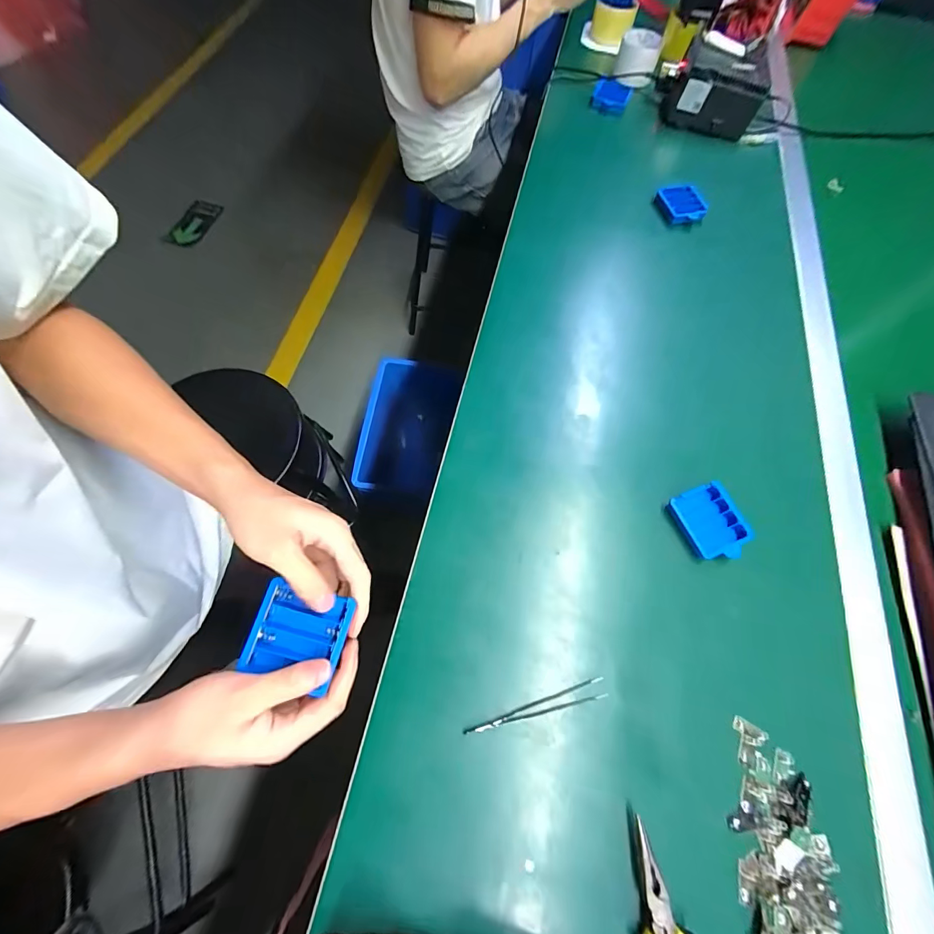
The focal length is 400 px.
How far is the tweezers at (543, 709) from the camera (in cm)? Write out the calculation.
Edge pixels: (464, 734), (603, 693)
True size across the view ≈ 13.2 cm
Apparent size = √((603 − 464)² + (734 − 693)²) = 145 px
Depth = focal length × true size ÷ apparent size = 400 × 13.2 ÷ 145 = 36.4 cm
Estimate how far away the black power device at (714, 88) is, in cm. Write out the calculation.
Edge pixels: (663, 95), (769, 95)
True size across the view ≈ 19.1 cm
Apparent size = 769 − 663 = 106 px
Depth = focal length × true size ÷ apparent size = 400 × 19.1 ÷ 106 = 72.1 cm
